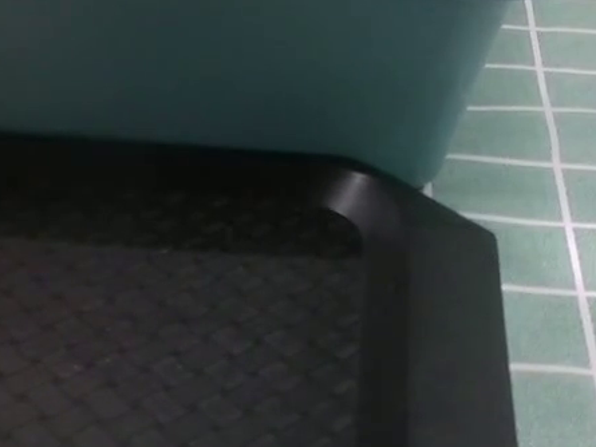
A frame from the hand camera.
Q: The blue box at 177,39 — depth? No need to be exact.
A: The distance from the camera to the blue box at 177,39 is 0.38 m.
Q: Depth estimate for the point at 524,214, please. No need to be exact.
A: Measured from the camera, the point at 524,214 is 0.41 m away.
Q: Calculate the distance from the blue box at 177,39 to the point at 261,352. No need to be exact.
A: The 3D distance between the blue box at 177,39 and the point at 261,352 comes to 0.10 m.
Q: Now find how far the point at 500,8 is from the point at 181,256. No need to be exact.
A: A string stretched from the point at 181,256 to the point at 500,8 would measure 0.12 m.
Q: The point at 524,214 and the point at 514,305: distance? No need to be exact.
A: distance from the point at 524,214 to the point at 514,305 is roughly 0.05 m
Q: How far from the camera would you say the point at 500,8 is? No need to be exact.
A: The point at 500,8 lies at roughly 0.36 m from the camera.
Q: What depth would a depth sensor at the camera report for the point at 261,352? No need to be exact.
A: Along the camera's viewing axis, the point at 261,352 is 0.34 m out.
